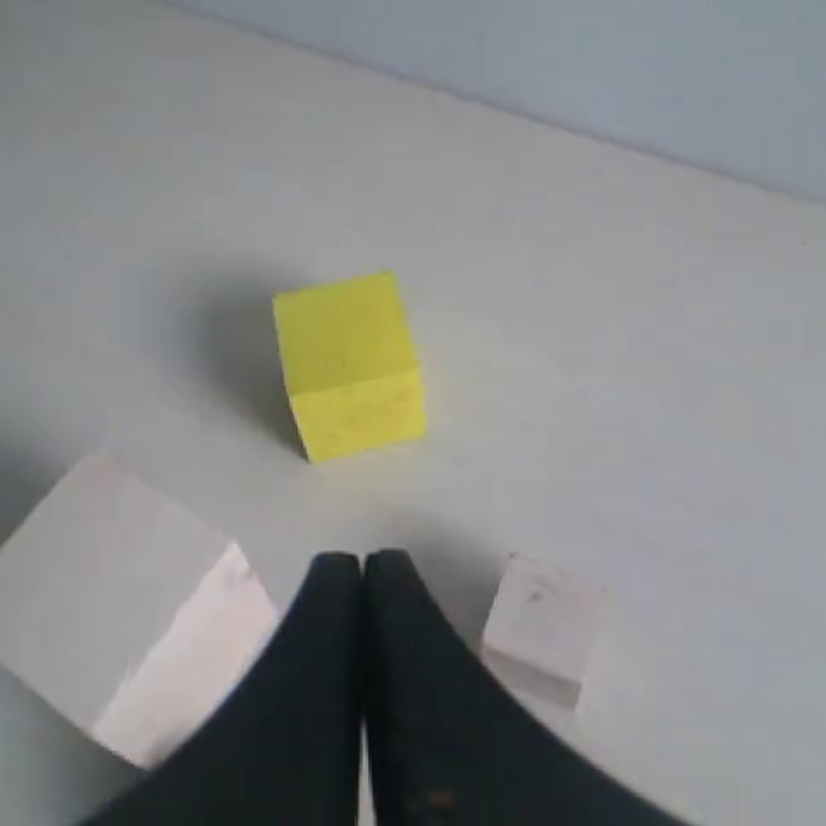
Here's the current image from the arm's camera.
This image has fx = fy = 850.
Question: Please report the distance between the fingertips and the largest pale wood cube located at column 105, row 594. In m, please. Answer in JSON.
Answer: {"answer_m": 0.220}

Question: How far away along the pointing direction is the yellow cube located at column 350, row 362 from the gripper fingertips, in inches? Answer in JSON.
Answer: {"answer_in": 10.1}

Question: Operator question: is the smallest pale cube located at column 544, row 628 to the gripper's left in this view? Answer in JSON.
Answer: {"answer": false}

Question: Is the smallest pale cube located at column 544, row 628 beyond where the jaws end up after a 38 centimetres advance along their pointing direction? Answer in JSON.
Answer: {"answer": false}

